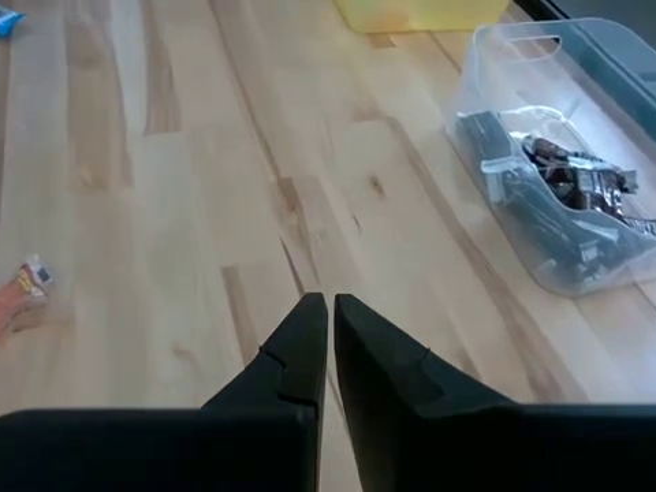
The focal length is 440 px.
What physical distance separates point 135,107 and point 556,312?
34.3cm

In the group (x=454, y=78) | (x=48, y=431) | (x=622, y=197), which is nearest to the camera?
(x=48, y=431)

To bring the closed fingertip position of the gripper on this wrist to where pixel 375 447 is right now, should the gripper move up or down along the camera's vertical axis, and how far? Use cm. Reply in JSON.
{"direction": "down", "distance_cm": 1.7}

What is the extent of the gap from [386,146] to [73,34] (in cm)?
30.1

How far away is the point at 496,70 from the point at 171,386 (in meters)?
0.41

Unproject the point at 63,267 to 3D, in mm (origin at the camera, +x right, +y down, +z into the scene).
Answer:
(-163, 13, 261)

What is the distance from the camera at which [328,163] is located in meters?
0.34

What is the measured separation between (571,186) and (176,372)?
28.6 centimetres

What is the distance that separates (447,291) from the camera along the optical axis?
29.5cm

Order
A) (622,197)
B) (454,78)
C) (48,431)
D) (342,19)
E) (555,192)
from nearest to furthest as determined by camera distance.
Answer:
(48,431)
(555,192)
(622,197)
(454,78)
(342,19)

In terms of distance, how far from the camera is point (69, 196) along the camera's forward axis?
0.29 metres

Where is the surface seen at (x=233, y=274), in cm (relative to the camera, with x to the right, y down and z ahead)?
(-6.0, 1.8, 27.7)

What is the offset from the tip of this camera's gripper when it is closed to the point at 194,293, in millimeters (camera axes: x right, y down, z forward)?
(-84, 11, 156)

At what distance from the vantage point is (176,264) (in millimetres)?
275

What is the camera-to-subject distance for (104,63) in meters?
0.37

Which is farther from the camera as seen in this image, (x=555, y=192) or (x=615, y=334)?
(x=555, y=192)

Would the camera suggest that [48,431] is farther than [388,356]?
No

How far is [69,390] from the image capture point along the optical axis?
0.22 m

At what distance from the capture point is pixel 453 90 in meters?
0.42

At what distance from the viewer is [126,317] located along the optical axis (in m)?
0.25

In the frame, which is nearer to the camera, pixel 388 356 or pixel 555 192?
pixel 388 356

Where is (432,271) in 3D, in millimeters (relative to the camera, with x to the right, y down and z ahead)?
(69, 17, 302)

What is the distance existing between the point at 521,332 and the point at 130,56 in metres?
0.38

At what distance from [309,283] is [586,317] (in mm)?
183

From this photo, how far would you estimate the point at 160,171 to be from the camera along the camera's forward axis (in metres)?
0.31

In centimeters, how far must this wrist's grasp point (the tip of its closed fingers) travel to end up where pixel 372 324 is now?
2.2

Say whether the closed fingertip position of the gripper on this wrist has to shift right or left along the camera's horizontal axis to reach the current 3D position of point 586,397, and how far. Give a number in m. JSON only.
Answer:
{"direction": "right", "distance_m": 0.149}
